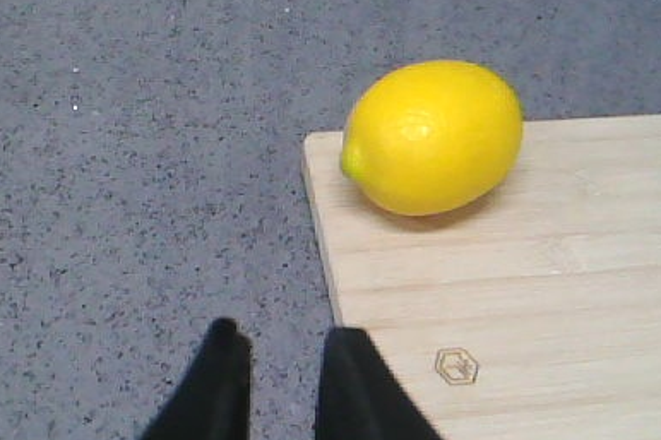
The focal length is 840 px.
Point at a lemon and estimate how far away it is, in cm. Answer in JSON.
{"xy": [434, 130], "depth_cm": 34.7}
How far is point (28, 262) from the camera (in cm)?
37.6
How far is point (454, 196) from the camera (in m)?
0.357
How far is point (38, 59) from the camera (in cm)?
48.3
